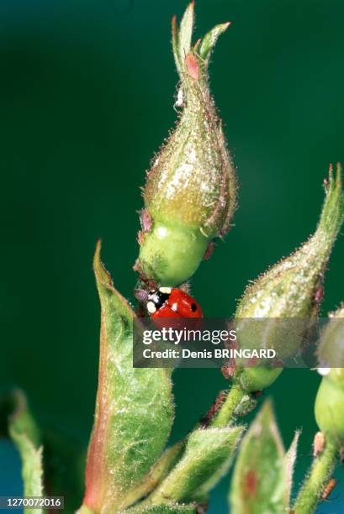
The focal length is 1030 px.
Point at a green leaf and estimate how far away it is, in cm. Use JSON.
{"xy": [26, 446], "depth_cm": 10.5}
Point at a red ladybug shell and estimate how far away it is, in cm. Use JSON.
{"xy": [174, 304], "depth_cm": 9.1}
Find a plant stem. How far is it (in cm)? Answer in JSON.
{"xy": [228, 407], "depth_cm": 8.7}
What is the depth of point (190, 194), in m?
0.086
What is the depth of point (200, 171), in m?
0.085
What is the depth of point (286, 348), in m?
0.083
